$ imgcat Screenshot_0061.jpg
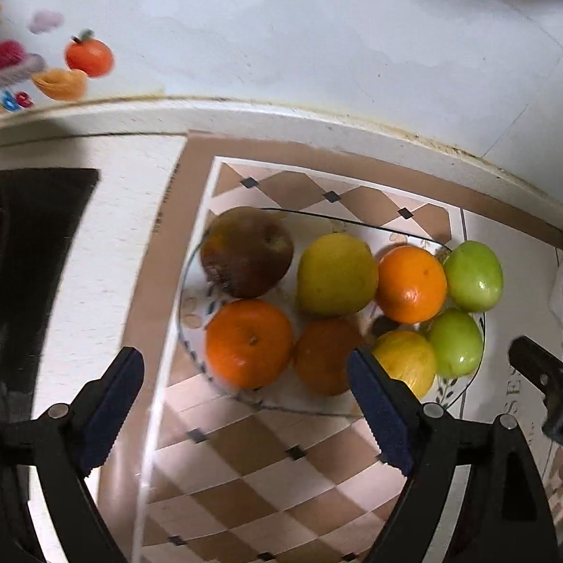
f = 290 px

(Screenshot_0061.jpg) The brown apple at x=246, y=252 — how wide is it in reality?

6.7 centimeters

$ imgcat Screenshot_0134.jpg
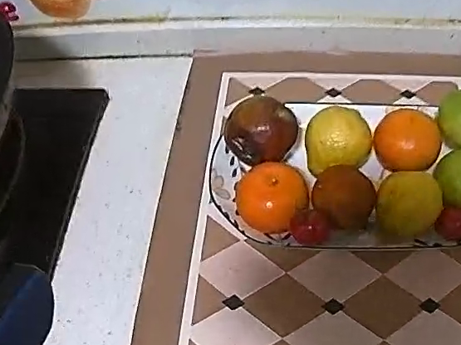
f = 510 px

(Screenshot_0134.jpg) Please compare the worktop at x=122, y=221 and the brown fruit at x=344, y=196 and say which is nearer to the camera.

The brown fruit

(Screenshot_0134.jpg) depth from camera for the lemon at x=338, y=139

43.9 centimeters

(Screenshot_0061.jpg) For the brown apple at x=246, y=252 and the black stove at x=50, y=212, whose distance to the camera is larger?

The black stove

